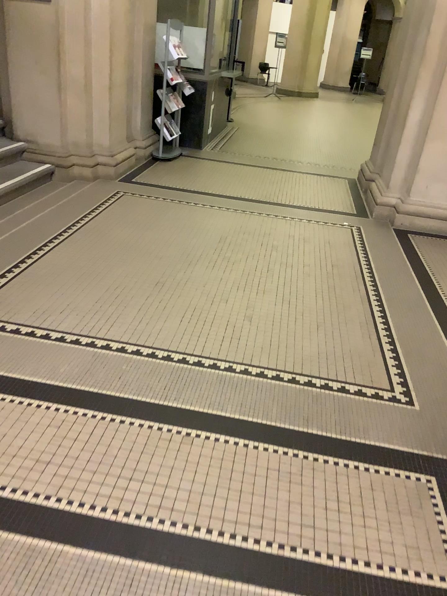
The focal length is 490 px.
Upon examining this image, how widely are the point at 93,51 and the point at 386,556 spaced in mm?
4803

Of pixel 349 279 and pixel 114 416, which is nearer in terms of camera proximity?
pixel 114 416

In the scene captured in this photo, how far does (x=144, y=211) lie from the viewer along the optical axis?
447 cm

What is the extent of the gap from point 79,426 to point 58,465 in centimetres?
21

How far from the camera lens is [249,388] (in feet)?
7.71

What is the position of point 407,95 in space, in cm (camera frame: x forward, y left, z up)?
(466, -175, 185)

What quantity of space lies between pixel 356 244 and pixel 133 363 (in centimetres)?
263

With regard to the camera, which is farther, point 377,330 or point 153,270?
point 153,270

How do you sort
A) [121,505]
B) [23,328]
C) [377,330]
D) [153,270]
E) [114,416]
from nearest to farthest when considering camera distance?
[121,505], [114,416], [23,328], [377,330], [153,270]

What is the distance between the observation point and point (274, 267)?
144 inches

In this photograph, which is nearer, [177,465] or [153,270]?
[177,465]

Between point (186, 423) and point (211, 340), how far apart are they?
68 cm

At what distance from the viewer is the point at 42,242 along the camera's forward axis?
362cm

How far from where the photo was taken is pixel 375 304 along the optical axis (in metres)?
3.29

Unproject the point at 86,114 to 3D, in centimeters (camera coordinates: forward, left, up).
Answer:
(496, 137, 179)

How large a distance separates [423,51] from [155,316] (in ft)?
11.7

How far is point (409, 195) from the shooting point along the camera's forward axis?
4.82 meters

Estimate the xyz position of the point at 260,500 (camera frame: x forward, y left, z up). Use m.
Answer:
(1.77, -0.14, -0.75)

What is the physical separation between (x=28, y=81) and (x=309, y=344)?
12.5ft

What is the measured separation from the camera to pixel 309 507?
5.79ft

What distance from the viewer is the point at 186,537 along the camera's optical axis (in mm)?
1597

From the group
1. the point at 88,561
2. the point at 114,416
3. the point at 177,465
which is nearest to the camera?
the point at 88,561

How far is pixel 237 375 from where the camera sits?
244 centimetres
